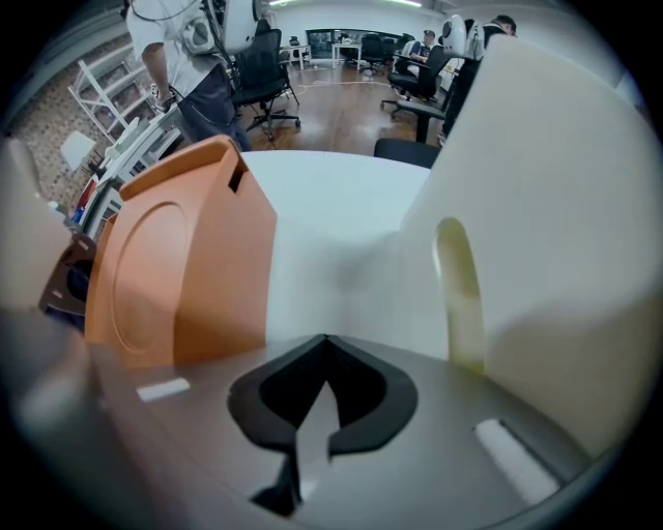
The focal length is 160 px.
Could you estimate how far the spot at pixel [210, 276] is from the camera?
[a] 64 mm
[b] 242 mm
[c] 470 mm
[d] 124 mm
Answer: a
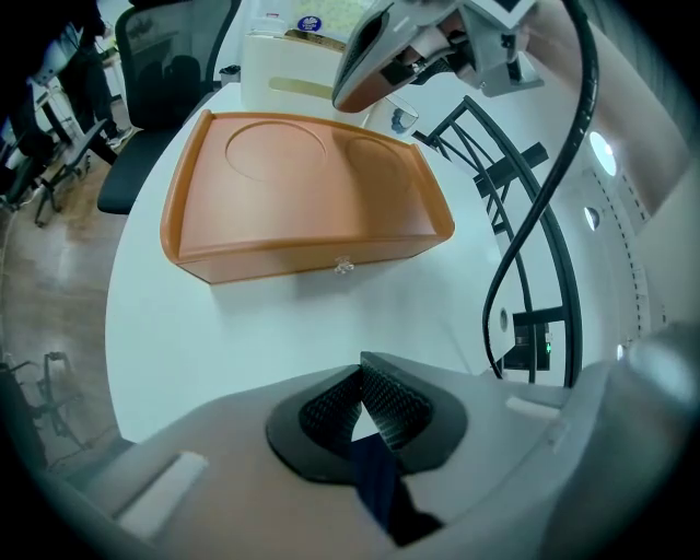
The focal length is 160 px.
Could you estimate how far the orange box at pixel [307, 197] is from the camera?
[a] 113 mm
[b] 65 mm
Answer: a
